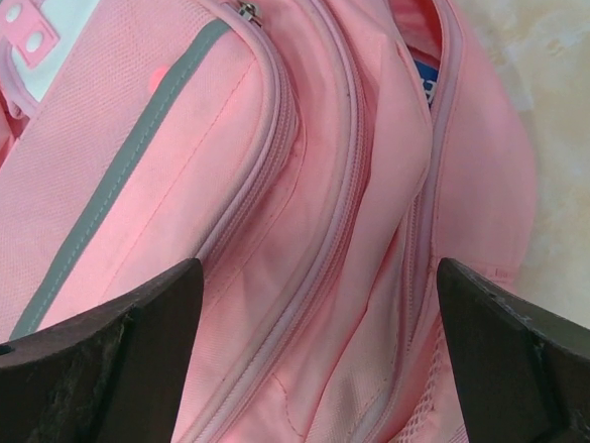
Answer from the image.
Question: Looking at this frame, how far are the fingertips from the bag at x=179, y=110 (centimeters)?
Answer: 8.0 centimetres

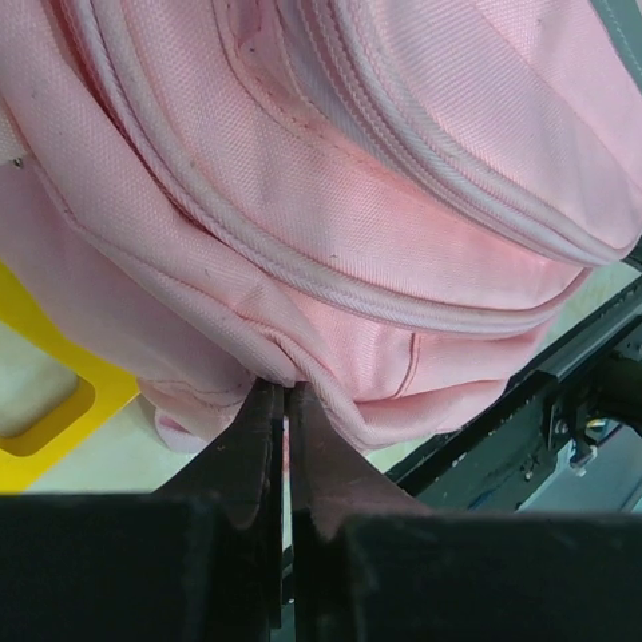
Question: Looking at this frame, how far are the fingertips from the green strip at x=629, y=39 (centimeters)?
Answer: 13.5 centimetres

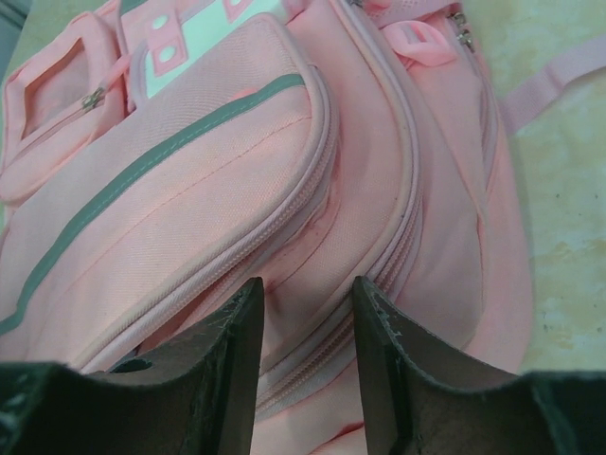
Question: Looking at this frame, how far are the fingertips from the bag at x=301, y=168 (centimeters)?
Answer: 4.3 centimetres

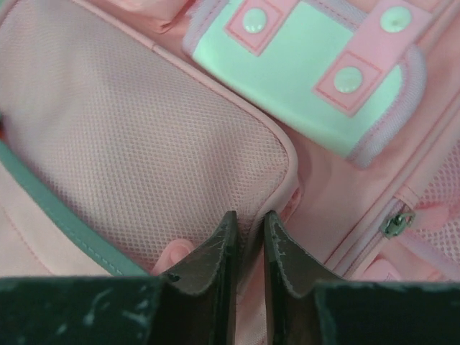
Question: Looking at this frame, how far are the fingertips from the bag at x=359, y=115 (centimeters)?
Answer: 6.7 centimetres

